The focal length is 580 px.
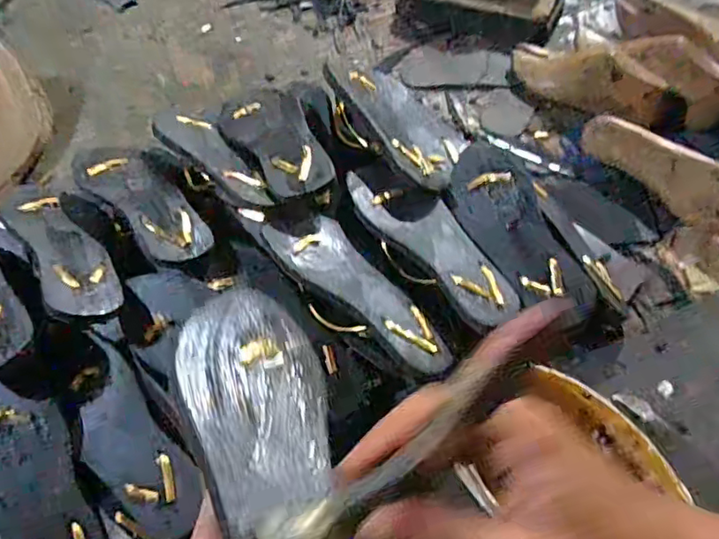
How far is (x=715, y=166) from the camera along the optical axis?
668 mm

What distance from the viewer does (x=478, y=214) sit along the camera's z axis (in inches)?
25.27

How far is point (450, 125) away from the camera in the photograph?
805 millimetres

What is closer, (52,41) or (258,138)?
(258,138)

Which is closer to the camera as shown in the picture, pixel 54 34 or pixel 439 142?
pixel 439 142

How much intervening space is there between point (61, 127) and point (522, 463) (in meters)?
0.837

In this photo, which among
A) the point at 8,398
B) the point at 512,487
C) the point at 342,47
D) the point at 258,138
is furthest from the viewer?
the point at 342,47

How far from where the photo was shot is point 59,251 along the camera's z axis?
1.920 feet

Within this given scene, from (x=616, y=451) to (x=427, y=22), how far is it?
0.710m

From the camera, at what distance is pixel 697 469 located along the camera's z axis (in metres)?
0.562

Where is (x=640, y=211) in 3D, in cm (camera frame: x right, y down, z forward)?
(34.1, -7.0, 70.0)

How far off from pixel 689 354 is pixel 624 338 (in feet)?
0.220

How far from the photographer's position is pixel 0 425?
0.534 meters

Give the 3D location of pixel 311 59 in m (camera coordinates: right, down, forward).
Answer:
(-0.076, -0.330, 0.908)

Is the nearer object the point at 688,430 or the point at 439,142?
the point at 688,430

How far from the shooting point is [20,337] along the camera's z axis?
1.807ft

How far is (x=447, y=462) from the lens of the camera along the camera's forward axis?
230mm

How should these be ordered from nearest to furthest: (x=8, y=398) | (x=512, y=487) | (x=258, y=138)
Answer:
(x=512, y=487), (x=8, y=398), (x=258, y=138)

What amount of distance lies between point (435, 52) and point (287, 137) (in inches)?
14.38

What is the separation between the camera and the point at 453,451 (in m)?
0.229

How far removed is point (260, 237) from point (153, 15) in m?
0.587

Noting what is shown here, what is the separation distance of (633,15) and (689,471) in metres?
0.602

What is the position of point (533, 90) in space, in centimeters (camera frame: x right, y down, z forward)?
(24.3, -25.1, 80.9)
